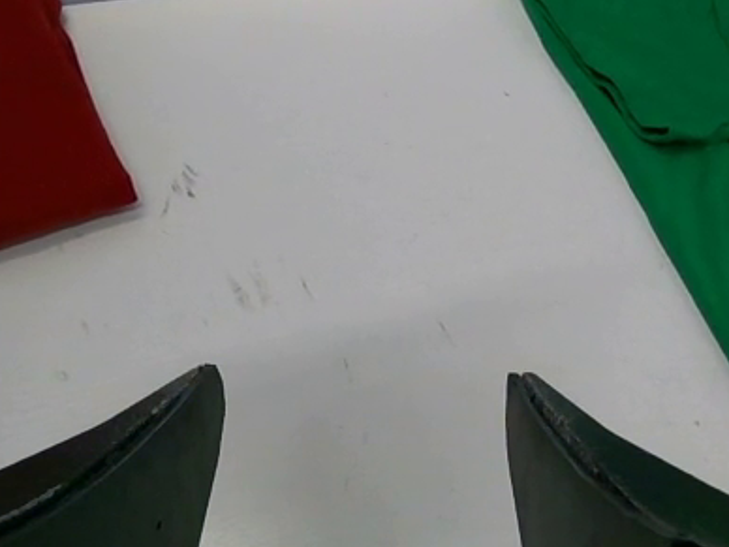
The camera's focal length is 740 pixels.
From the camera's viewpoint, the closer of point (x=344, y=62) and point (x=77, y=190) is point (x=77, y=190).
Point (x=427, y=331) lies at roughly seventeen inches from the camera.
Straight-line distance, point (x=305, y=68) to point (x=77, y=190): seven inches.
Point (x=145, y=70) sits twenty inches from the camera.
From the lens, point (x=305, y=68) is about twenty-one inches away.
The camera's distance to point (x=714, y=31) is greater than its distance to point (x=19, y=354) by seven inches.
